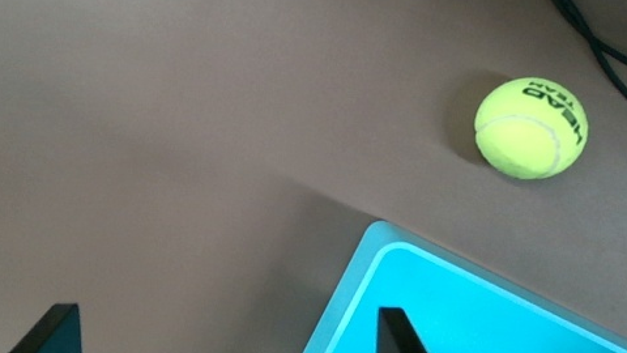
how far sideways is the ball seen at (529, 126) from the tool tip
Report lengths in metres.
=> 0.173 m to the right or so.
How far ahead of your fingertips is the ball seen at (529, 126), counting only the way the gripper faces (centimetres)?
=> Close to 15.0 cm.
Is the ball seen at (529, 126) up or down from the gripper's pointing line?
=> It's up.
